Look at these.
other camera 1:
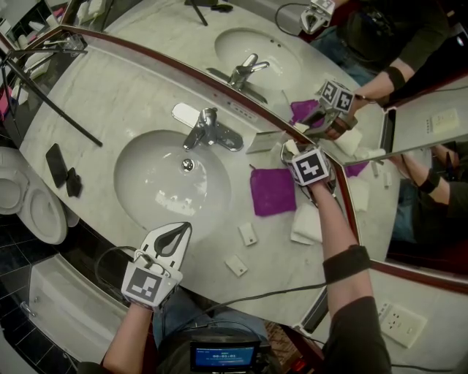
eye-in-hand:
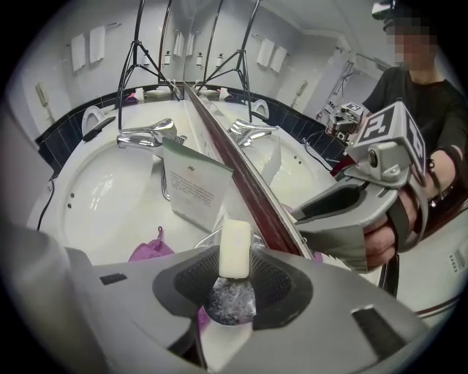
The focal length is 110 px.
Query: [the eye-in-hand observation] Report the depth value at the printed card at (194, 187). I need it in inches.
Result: 5.2 inches.
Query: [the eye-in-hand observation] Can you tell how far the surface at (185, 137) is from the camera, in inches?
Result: 10.2 inches.
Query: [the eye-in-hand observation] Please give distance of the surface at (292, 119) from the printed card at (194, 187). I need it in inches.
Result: 72.4 inches.
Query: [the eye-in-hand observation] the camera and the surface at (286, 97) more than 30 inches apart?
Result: Yep.
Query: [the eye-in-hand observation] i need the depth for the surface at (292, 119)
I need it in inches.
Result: 53.4 inches.
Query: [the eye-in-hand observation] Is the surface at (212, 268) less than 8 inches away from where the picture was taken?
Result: Yep.
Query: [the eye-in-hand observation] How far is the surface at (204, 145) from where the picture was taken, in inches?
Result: 10.7 inches.
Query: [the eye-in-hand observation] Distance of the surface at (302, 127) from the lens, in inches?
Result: 57.8 inches.
